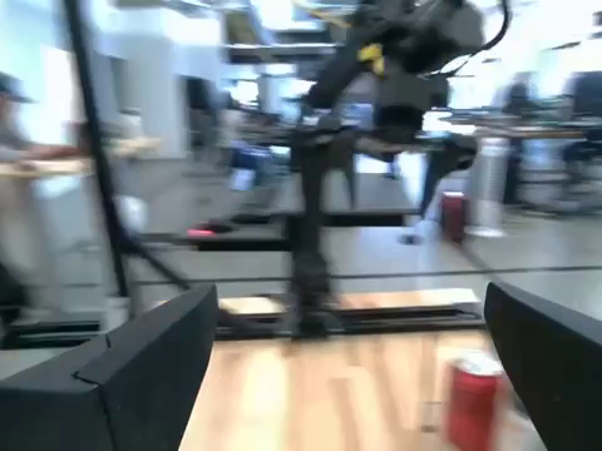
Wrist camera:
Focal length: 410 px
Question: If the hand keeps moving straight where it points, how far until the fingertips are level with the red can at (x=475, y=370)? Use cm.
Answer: 28.8

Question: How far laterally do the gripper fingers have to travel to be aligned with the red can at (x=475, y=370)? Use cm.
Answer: 17.3 to the right

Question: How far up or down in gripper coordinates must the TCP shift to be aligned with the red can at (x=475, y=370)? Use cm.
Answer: 26.6 down

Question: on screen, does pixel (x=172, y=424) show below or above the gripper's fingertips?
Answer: below

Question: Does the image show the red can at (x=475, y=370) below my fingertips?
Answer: yes

